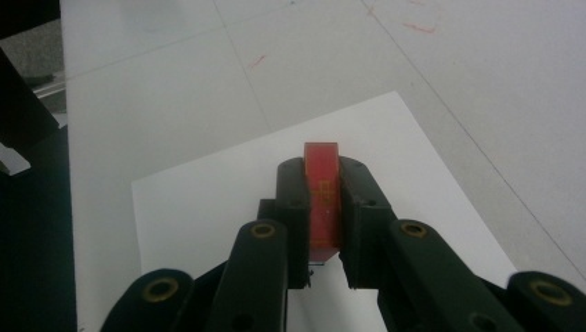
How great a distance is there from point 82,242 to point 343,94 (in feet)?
0.497

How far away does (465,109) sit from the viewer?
0.519ft

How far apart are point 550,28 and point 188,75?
0.220 m

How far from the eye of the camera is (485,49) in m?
0.176

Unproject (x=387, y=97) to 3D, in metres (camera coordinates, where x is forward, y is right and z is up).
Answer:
(0.164, 0.052, 0.037)

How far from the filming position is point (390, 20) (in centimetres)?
19.1

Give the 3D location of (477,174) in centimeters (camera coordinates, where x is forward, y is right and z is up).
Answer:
(14.2, 8.8, -0.4)

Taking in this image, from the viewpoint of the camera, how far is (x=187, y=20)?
204mm

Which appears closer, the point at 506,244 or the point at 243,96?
the point at 506,244

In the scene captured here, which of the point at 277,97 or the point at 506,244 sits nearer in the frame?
the point at 506,244

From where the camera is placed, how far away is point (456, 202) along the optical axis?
0.136 metres

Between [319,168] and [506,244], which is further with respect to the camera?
[506,244]

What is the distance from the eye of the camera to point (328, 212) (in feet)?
0.298

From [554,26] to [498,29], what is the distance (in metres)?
0.032

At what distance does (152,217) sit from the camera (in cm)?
14.4

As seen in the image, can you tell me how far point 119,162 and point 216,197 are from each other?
0.059 m

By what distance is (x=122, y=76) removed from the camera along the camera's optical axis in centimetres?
18.5
